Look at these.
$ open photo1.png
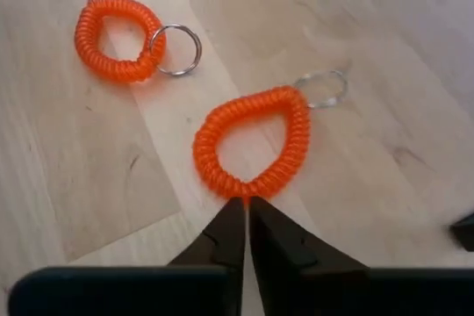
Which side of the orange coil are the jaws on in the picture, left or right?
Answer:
Right.
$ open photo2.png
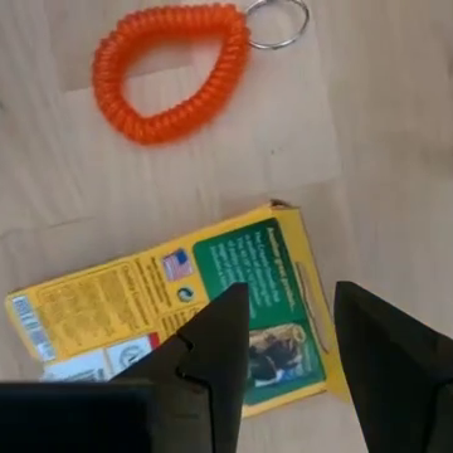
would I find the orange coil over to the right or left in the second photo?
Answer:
Left.
